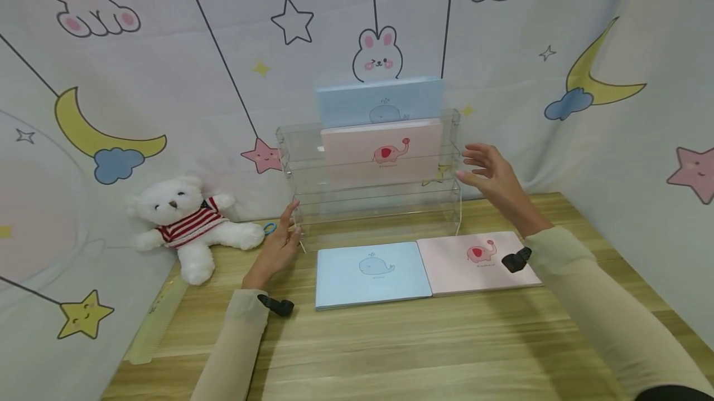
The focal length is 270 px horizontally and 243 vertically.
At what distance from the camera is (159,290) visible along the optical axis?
0.59 meters

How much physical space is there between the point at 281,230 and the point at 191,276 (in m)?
0.21

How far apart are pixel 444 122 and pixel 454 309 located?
0.41m

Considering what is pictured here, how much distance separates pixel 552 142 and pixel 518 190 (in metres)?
0.29

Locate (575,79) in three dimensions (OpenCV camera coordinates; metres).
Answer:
(0.411, -0.257, 0.525)

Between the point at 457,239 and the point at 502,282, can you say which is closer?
the point at 502,282

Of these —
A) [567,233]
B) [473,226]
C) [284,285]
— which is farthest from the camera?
[473,226]

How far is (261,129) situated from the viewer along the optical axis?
0.58 meters

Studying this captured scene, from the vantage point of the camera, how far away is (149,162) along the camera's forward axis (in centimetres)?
60.0

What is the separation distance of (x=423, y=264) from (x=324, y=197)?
296 millimetres

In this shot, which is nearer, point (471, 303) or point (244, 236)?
point (471, 303)

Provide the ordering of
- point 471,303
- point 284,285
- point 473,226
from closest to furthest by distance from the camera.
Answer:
point 471,303 < point 284,285 < point 473,226

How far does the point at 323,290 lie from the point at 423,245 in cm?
24.3

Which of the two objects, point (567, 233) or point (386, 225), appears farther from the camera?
point (386, 225)

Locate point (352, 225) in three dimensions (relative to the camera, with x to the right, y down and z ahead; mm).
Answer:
(-22, 72, 699)

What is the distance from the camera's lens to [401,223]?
68.8 cm

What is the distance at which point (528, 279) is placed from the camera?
538 mm

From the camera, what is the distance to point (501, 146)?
2.043 ft

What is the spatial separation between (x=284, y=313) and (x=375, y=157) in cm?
37.3

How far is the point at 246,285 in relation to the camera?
1.660ft

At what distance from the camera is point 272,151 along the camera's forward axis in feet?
2.03

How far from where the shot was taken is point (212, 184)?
2.177 feet

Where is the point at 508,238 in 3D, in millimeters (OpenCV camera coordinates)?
(327, 95, 607)
